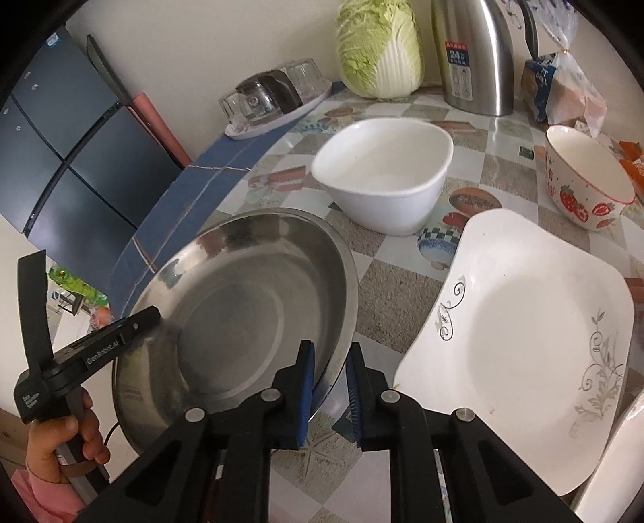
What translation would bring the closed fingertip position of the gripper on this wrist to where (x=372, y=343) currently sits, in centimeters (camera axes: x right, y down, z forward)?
(3.1, 0.6, 3.9)

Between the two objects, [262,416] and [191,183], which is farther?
[191,183]

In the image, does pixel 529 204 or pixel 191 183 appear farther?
pixel 191 183

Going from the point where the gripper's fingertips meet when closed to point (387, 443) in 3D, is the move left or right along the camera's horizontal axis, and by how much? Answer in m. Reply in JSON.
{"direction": "right", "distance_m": 0.018}

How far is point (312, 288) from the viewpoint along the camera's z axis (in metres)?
0.18

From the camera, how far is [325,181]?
0.17 meters

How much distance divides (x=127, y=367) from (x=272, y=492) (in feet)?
0.54

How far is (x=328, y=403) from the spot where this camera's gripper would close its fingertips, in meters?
0.06

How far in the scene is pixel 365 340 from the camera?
0.17 m

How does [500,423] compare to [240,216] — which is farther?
[240,216]

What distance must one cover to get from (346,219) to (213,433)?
208 millimetres

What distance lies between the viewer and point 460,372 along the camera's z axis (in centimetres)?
13.2

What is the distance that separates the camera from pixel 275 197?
286 mm

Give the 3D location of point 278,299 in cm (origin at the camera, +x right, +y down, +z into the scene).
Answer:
(-3.7, 1.2, 18.6)

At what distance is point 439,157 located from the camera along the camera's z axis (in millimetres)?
167

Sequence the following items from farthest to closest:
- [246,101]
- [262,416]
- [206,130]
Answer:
[206,130] → [246,101] → [262,416]

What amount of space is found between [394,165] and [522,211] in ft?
0.45

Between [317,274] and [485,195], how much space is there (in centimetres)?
17.7

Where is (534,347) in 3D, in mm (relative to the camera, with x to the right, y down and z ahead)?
(141, 43, 119)

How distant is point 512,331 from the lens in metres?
0.13

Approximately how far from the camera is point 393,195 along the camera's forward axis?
14.6 centimetres

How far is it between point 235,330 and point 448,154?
212 mm

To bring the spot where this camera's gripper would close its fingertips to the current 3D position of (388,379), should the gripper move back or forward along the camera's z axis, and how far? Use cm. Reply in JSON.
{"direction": "forward", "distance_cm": 2.4}

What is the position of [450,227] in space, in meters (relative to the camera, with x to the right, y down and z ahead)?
(0.106, -0.048, 0.190)

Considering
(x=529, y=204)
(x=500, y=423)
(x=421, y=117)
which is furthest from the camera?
(x=421, y=117)

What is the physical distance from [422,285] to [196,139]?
1.36 m

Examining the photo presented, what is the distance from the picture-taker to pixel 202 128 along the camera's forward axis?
0.89 metres
